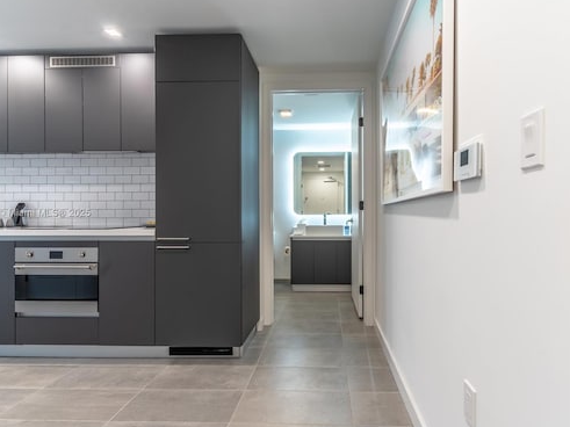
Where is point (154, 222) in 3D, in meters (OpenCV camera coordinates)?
(-1.03, 0.07, 3.06)

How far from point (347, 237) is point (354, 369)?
266 centimetres

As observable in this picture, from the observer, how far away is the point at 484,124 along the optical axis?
3.29 feet

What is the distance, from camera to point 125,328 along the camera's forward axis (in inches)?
111

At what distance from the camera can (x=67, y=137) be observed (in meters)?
3.13

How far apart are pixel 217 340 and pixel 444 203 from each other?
2.01 meters

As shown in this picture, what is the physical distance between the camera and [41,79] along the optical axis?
3138 millimetres

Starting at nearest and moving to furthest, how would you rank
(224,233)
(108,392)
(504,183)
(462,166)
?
(504,183) < (462,166) < (108,392) < (224,233)

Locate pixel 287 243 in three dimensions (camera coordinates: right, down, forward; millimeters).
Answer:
(54, 465, 5827)

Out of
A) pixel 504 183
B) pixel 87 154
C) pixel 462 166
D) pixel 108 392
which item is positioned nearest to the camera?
pixel 504 183

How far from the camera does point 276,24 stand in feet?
8.61

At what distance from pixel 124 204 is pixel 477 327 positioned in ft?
10.1

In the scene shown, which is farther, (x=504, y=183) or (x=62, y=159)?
(x=62, y=159)

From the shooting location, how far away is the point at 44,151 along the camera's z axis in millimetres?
3156

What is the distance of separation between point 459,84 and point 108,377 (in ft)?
8.77

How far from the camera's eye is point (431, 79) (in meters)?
1.40

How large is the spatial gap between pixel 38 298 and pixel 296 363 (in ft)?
6.49

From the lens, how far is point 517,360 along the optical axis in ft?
2.74

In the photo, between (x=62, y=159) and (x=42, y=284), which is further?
(x=62, y=159)

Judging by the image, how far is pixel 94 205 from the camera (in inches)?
135

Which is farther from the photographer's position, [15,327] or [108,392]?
[15,327]

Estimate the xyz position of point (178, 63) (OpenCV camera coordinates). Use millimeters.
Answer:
(-767, -1094, 2761)

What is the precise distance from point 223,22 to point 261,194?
146cm
